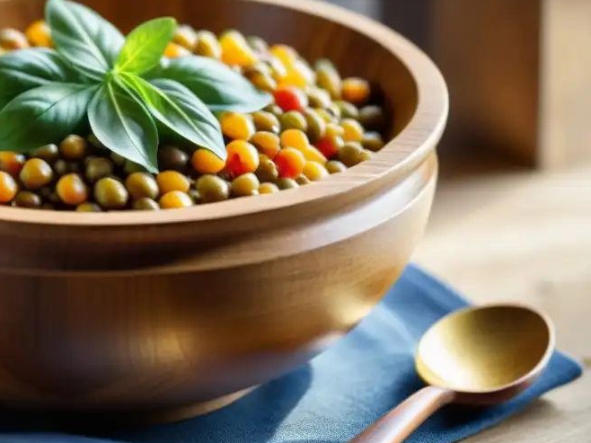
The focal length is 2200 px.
depth at the wooden bowl at (105,265): 0.597 metres
